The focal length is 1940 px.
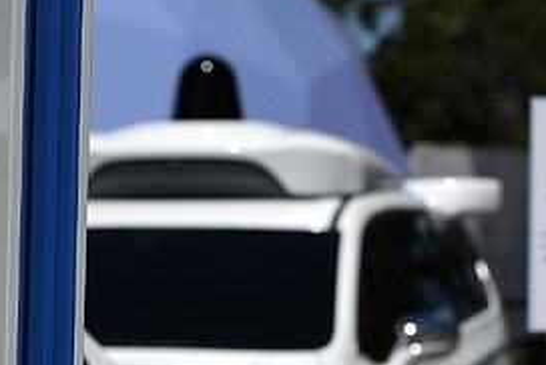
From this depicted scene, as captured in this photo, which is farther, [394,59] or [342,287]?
[394,59]

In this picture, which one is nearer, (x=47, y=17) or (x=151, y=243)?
(x=47, y=17)

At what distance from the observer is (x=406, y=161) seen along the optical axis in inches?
932

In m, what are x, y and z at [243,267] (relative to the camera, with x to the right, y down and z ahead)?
(-0.12, 0.34, 7.76)

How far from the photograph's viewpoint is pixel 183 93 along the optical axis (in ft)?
35.1

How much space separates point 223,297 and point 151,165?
2.95 feet

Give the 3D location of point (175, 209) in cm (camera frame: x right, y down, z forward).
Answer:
(-40, 11, 807)

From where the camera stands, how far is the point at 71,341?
9.08 feet

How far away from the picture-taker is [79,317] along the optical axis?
2799mm

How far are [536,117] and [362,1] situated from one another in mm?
22670

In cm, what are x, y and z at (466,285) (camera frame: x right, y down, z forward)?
(93, 50, 942)

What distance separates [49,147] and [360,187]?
5.63m

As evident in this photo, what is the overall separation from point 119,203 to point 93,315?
2.11 ft

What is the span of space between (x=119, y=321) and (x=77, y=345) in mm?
4899

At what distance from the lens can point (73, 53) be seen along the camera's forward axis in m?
2.79

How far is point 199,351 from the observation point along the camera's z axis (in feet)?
24.2

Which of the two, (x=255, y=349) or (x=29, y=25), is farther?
(x=255, y=349)

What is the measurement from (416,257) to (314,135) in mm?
722

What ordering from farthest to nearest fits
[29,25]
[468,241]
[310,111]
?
[310,111] > [468,241] > [29,25]

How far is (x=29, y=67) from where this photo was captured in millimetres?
2773

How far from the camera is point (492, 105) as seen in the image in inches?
1634

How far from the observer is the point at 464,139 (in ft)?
132

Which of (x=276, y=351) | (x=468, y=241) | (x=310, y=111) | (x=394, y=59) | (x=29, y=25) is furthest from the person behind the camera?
(x=394, y=59)
